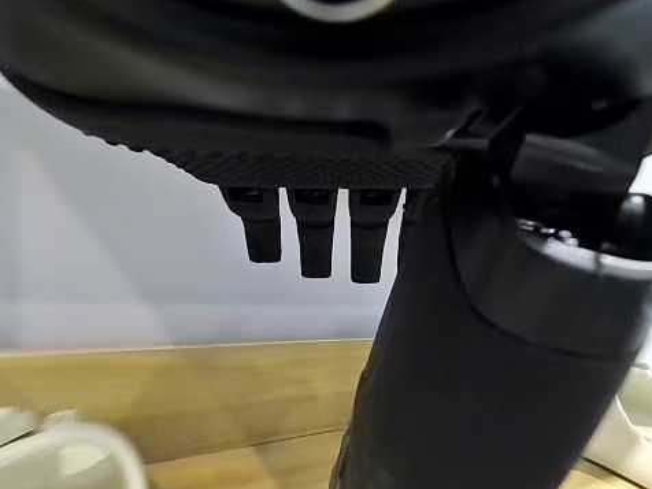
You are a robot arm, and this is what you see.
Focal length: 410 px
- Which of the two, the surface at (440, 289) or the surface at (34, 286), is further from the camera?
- the surface at (34, 286)
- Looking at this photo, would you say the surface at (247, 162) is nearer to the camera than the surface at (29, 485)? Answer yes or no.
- yes
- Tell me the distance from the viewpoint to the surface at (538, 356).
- 56 millimeters
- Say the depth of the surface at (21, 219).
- 293 millimeters
